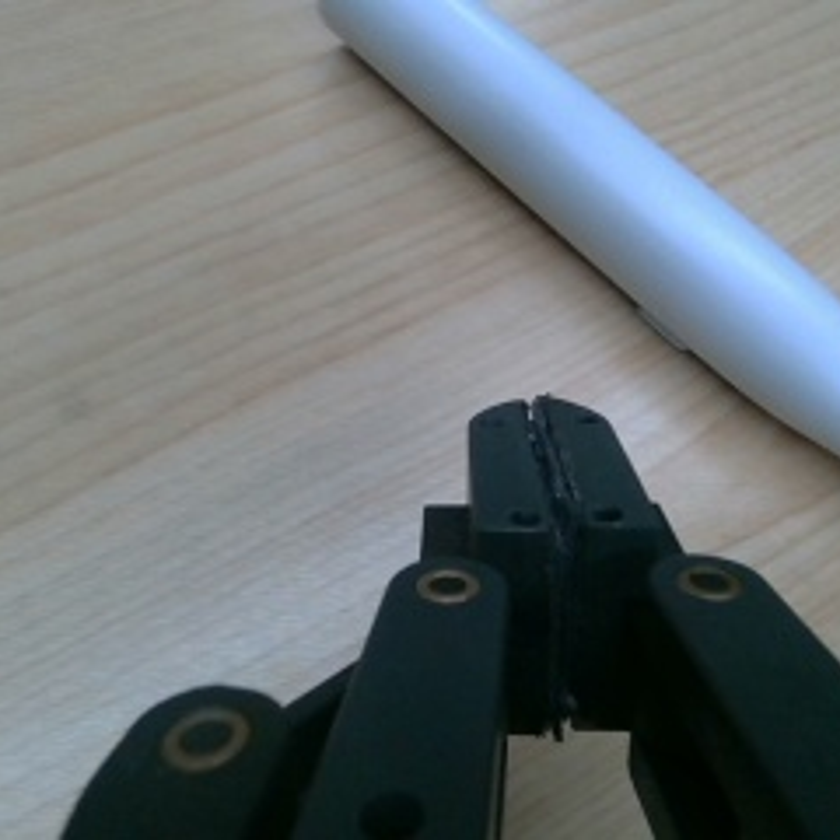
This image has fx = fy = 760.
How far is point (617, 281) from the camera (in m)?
0.15
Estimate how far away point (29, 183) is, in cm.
15.9
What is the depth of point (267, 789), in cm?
5.2
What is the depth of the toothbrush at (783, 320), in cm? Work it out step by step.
Real span ≈ 2.3 cm
Edge pixels: (732, 382), (817, 280)
Span in pixels = √((817 - 732)² + (382 - 280)²) = 133 px
Distance = focal length · real span / span in pixels = 760 · 2.3 / 133 = 13.1 cm
